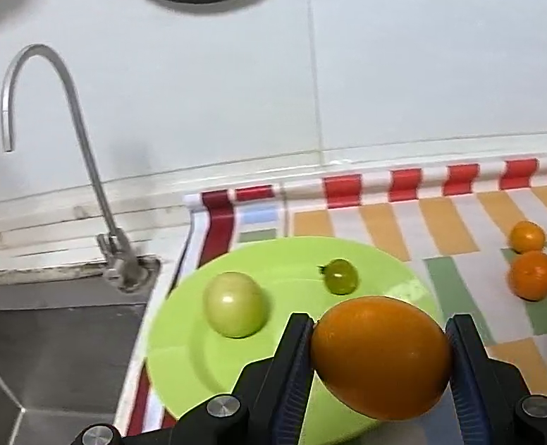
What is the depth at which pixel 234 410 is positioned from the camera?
7.8cm

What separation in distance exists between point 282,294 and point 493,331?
6.83 inches

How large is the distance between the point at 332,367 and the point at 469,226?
355 mm

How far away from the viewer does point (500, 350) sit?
10.61 inches

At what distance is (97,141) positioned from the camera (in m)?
0.469

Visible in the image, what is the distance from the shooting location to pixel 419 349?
96 millimetres

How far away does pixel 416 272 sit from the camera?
1.187 ft

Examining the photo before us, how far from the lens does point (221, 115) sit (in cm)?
44.9

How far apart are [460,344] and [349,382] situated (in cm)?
2.8

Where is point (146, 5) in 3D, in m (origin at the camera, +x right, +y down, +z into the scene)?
(-0.139, -0.213, 0.388)

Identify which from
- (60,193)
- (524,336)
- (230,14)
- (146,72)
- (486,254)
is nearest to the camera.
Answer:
(524,336)

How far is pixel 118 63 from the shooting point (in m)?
0.421

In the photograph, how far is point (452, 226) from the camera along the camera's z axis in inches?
16.15

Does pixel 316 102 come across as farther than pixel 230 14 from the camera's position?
Yes

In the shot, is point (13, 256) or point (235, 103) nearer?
point (235, 103)

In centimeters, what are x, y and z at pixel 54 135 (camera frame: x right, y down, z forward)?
(-26.8, -9.8, 46.6)

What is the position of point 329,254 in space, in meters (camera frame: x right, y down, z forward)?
(0.049, 0.028, 0.381)

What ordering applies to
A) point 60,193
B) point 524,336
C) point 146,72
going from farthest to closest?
1. point 60,193
2. point 146,72
3. point 524,336

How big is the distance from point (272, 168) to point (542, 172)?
0.318 meters

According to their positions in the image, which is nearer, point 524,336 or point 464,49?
point 524,336

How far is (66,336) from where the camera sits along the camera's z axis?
39.6cm

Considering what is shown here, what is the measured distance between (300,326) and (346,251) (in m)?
0.273

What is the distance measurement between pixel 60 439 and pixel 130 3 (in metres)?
0.396
